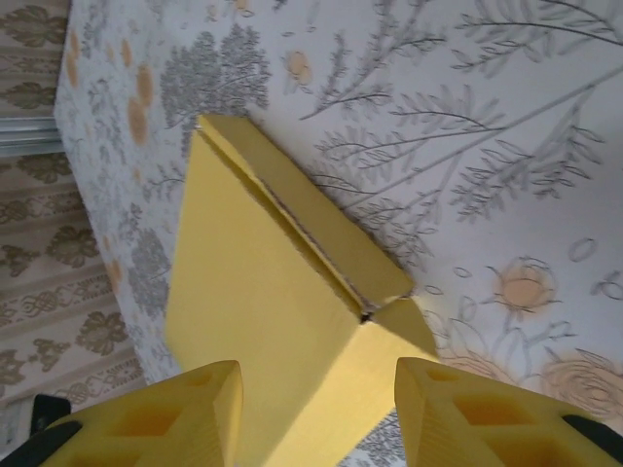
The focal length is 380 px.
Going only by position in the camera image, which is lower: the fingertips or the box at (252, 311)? the fingertips
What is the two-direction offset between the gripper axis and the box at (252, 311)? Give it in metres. 0.031 metres left and 0.044 metres down
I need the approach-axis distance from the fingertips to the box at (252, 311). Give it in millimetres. roughly 87 millimetres
